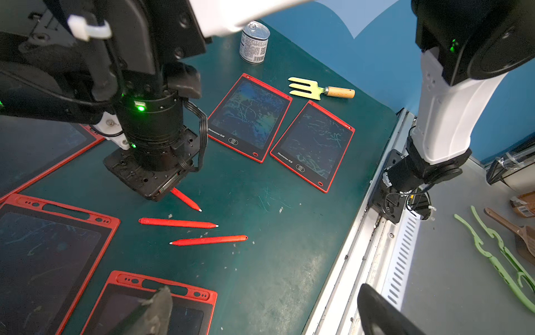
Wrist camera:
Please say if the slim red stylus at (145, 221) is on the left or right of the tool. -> Left
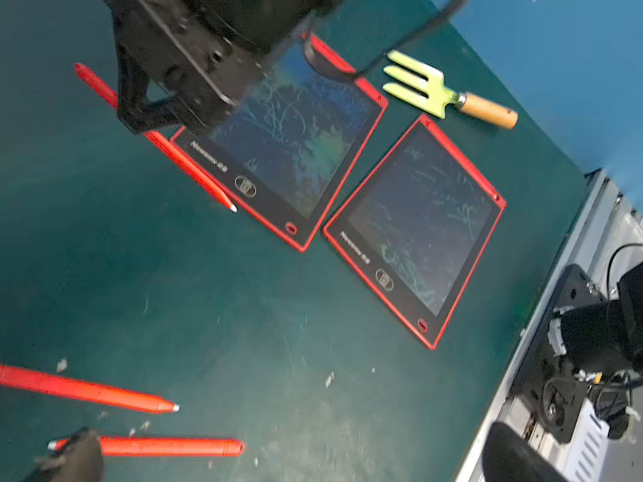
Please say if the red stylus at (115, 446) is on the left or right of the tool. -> Left
